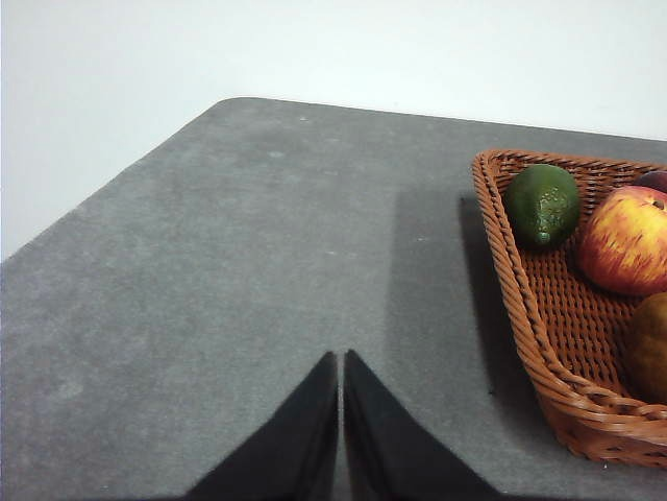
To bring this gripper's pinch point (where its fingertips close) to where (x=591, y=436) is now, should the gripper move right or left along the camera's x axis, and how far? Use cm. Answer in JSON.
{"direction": "right", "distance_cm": 11.0}

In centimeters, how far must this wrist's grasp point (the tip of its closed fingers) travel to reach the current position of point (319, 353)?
16.2

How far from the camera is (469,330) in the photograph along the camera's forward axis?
1.009ft

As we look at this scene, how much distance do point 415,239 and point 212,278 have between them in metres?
0.169

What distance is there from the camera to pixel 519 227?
0.364 meters

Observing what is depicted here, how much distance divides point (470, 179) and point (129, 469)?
1.381 ft

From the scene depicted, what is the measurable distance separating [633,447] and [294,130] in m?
0.506

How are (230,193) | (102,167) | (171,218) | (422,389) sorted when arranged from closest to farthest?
(422,389) < (171,218) < (230,193) < (102,167)

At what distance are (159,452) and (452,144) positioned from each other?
50.0 cm

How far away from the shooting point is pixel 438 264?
369 millimetres

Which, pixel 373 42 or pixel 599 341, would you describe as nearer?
pixel 599 341

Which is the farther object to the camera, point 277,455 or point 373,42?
point 373,42

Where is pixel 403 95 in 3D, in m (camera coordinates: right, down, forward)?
(0.090, -0.224, 0.683)

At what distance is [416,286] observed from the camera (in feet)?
1.128

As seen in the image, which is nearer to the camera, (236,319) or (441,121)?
(236,319)

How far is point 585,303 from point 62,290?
0.351 m

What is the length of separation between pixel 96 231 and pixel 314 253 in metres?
0.173

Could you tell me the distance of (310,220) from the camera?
41.5 centimetres

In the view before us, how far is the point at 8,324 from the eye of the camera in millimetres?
285

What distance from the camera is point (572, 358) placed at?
0.281m

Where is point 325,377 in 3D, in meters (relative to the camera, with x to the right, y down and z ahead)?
(-0.003, 0.028, 0.105)

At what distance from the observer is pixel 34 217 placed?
844 millimetres

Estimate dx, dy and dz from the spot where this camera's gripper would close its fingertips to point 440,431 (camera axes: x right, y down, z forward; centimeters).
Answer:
(4.9, 6.2, 11.9)

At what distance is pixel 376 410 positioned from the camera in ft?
0.294

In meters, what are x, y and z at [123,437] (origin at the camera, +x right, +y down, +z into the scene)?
(-0.104, 0.089, 0.227)

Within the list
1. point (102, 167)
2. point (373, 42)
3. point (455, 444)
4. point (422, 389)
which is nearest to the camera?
point (455, 444)

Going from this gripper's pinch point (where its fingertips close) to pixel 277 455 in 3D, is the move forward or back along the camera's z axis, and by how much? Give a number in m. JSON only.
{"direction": "back", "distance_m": 0.047}
